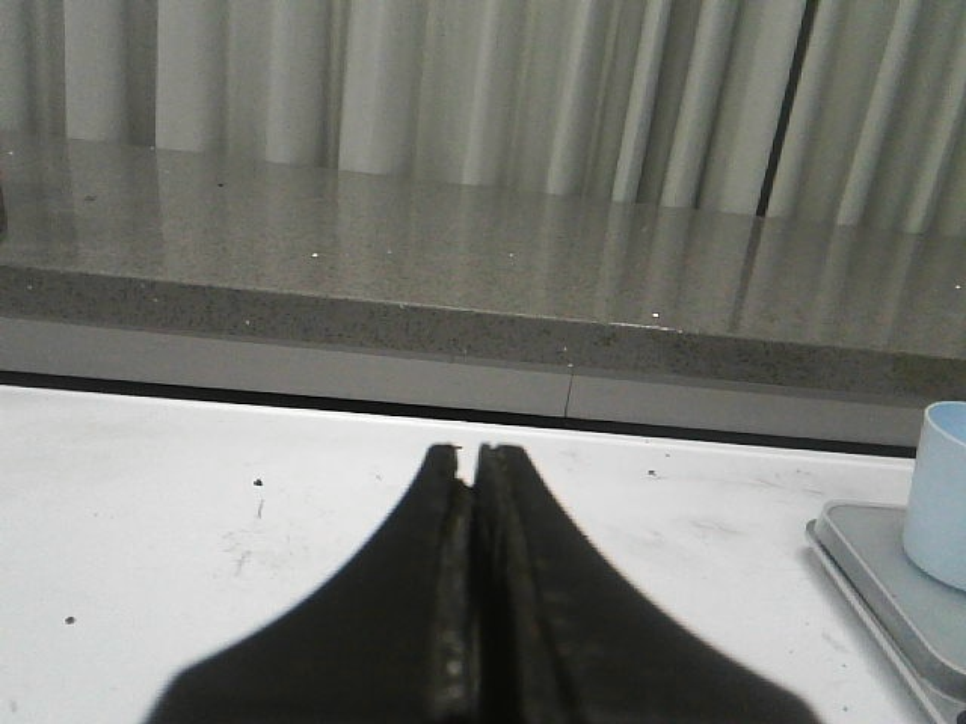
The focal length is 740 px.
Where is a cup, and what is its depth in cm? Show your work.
Position in the image: (942, 495)
Opposite edges: (935, 403), (935, 578)
Apparent span = 578 − 403 = 175 px
Real span ≈ 9.4 cm
Depth = focal length × real span / apparent span = 740 × 9.4 / 175 = 39.7 cm
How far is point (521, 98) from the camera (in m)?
1.169
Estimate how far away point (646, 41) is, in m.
1.115
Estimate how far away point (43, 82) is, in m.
1.121
